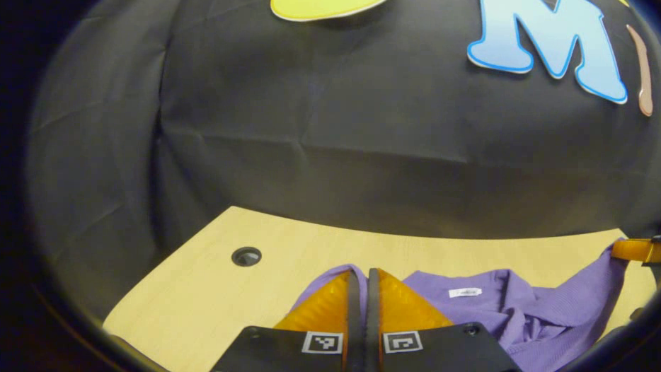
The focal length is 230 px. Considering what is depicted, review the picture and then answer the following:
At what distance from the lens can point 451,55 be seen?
10.69 inches

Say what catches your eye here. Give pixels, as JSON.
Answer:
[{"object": "light wood table", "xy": [192, 303]}, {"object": "purple garment", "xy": [512, 311]}]

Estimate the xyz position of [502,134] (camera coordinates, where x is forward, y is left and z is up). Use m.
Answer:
(0.287, -0.285, 0.094)

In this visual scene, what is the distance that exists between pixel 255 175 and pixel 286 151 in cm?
11.5

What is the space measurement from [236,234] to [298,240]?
13.1 centimetres

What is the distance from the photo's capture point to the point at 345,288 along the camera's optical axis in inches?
4.58

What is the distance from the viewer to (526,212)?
1.057ft

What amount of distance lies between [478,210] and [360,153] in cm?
25.5

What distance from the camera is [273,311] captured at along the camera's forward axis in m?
0.26

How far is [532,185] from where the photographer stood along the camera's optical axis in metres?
0.30

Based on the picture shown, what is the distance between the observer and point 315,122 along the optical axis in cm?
41.1

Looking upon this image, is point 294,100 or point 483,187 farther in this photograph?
point 294,100

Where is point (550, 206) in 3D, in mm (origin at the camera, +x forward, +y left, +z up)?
(298, -442, -63)

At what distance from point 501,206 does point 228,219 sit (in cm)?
57.1

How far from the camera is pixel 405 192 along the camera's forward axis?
1.299ft

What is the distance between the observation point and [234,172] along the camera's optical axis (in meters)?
0.54

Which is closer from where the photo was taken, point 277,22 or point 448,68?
point 448,68
